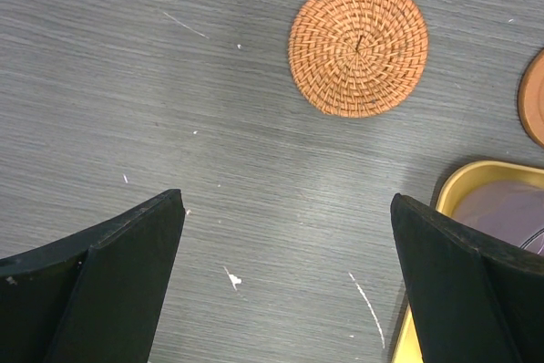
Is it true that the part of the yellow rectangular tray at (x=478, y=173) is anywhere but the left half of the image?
yes
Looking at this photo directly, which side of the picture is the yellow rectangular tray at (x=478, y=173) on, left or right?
right
